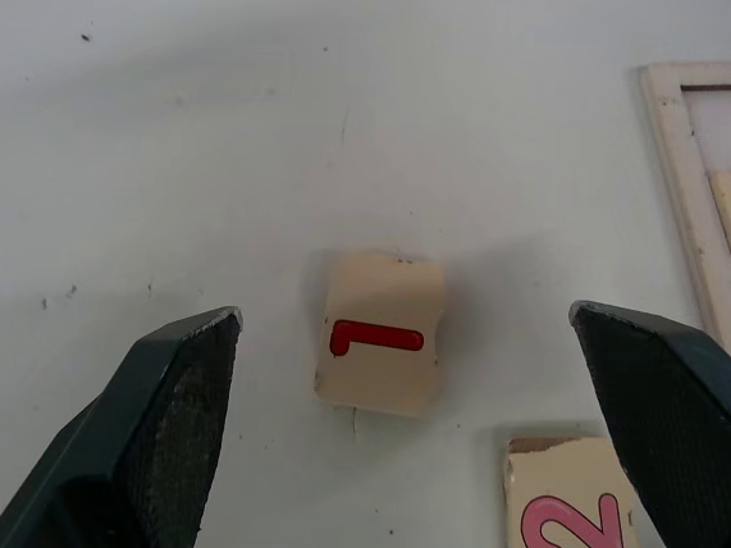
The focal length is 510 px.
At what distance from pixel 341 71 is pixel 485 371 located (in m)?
0.09

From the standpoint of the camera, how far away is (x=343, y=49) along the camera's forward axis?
0.460ft

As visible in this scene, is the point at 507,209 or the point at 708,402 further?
the point at 507,209

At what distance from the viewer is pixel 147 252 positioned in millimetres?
121

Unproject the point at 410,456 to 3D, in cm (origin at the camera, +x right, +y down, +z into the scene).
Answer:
(1.0, 4.0, 11.1)

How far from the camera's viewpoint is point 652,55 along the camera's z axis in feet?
0.47

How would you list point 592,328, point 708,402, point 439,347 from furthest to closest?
point 439,347
point 592,328
point 708,402

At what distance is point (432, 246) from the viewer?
4.91 inches

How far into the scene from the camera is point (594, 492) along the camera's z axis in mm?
107

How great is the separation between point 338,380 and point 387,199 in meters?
0.05

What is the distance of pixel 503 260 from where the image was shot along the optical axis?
0.409 ft

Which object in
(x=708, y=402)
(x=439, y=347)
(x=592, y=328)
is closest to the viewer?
(x=708, y=402)

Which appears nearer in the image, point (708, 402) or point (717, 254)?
point (708, 402)

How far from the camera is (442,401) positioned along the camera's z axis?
0.376 ft

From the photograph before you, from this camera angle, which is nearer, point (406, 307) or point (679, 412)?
point (679, 412)

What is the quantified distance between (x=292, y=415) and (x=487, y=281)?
0.06 metres

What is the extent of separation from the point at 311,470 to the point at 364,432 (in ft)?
0.04

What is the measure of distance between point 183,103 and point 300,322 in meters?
0.07

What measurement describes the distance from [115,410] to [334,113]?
9.6 cm

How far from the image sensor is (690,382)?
67 millimetres

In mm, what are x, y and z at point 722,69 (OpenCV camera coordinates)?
(101, -58, 140)

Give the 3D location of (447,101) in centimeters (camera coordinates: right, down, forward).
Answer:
(2.2, -4.7, 13.7)

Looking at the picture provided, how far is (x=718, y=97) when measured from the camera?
0.14 m
